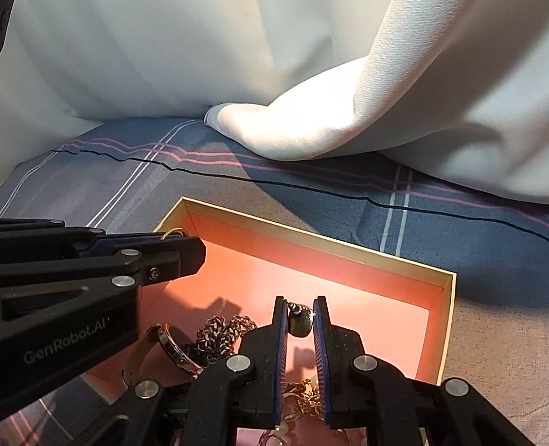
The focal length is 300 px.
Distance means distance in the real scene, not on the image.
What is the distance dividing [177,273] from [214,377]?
0.204 ft

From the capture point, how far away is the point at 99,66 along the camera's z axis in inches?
12.83

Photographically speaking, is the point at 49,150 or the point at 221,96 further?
the point at 49,150

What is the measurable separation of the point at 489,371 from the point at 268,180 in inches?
10.19

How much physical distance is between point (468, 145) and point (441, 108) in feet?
0.15

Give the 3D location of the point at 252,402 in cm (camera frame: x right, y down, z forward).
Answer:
(-0.6, 4.5, 6.6)

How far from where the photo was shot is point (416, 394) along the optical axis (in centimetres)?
6.5

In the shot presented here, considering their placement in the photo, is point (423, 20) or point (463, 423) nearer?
point (463, 423)

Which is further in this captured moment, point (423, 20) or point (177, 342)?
point (177, 342)

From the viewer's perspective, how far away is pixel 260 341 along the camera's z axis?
0.09 m

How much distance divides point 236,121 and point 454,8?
233 mm

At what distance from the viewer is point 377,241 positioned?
0.23 m

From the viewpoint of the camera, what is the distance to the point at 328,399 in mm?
66

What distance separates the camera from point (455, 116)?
0.506 feet

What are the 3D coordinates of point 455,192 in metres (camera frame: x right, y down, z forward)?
(0.172, -0.030, 0.249)

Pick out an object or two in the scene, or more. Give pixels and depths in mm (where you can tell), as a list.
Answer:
- watch [175, 345]: 158 mm
- small dark pendant [302, 320]: 122 mm
- dark chain [223, 330]

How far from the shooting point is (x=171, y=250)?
0.13m

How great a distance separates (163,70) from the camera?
0.32m
